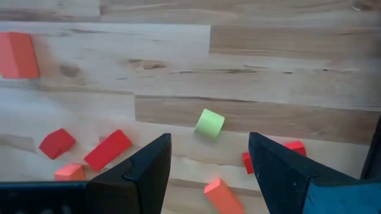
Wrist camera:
How far are the tips of the gripper jaws from the green cube at column 209, row 123? Report lengths in centimeters. 14.5
